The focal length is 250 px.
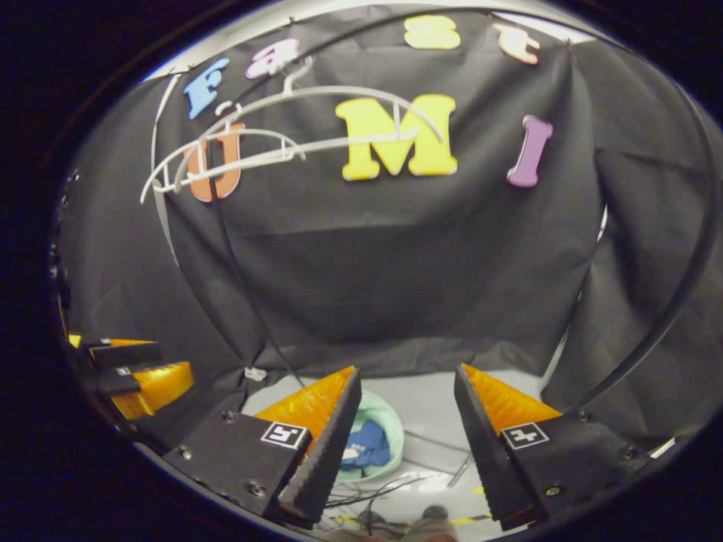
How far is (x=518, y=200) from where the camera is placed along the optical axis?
1.966ft

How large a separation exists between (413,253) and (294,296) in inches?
18.10

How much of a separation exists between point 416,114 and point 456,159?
183 mm

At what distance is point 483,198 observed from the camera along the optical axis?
614 millimetres

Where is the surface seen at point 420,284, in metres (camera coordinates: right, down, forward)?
(0.199, 0.051, 0.800)

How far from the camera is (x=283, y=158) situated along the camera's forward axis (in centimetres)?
58.8

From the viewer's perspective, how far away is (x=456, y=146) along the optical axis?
542 mm

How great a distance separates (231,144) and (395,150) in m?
0.51

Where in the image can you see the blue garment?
[368, 452]

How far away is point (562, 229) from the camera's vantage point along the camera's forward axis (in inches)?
24.45

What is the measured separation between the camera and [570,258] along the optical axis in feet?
2.18

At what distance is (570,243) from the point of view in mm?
637

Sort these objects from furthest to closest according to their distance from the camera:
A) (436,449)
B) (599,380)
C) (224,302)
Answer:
(224,302), (436,449), (599,380)

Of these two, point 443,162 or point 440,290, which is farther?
point 440,290

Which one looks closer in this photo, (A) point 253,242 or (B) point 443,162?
(B) point 443,162

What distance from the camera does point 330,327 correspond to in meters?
0.94

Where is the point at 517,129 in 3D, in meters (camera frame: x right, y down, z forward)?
(0.417, -0.477, 0.475)

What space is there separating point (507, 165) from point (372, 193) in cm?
41.1
